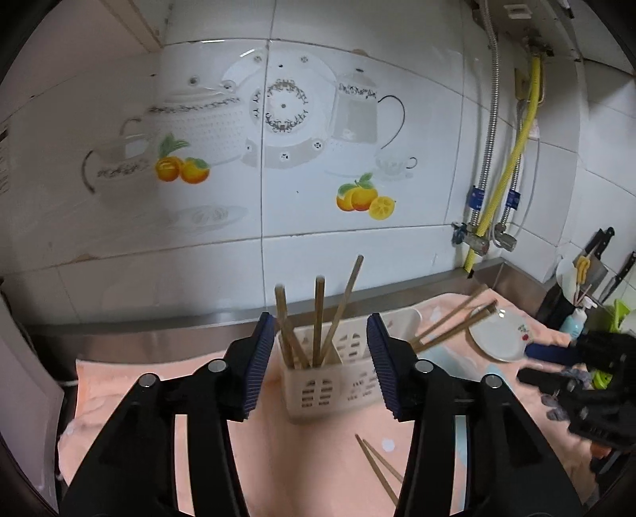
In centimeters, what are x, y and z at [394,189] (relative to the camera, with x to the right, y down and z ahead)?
(11.0, -10.1, 34.4)

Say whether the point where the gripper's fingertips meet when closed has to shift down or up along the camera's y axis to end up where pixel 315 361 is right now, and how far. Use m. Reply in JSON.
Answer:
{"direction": "down", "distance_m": 0.099}

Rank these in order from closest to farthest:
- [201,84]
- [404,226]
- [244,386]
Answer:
[244,386] < [201,84] < [404,226]

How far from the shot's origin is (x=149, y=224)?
0.787 feet

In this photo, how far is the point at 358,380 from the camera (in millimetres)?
264

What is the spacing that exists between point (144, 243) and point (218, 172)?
5.09 inches

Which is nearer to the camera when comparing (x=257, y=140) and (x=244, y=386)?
(x=244, y=386)

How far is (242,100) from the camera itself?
219 mm

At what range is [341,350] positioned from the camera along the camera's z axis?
1.054 ft

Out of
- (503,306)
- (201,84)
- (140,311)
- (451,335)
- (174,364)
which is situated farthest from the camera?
(503,306)

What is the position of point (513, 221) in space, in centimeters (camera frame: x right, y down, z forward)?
(54.0, -9.9, 51.9)

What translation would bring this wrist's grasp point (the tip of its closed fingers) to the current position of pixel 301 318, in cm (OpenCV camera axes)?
(-2.8, 5.7, 22.7)

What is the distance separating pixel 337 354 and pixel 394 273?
187 millimetres

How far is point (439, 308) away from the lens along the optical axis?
479mm

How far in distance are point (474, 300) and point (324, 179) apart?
0.469 metres

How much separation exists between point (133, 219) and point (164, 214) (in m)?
0.044

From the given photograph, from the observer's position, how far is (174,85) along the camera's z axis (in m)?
0.180

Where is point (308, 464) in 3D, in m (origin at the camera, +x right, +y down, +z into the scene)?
(-0.015, 0.269, 0.234)

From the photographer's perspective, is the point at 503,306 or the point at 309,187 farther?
the point at 503,306

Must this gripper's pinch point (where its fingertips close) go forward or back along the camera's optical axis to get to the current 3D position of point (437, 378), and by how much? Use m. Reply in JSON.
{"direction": "back", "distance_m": 0.062}

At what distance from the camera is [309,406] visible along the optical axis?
0.275 metres

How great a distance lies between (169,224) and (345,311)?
0.287 metres

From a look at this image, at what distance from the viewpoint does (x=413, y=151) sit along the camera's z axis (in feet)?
1.066

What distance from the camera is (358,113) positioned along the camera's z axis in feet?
0.894

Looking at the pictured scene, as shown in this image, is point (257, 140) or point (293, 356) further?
point (257, 140)

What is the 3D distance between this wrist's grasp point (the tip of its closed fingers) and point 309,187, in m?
0.208

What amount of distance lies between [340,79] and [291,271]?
0.879 feet
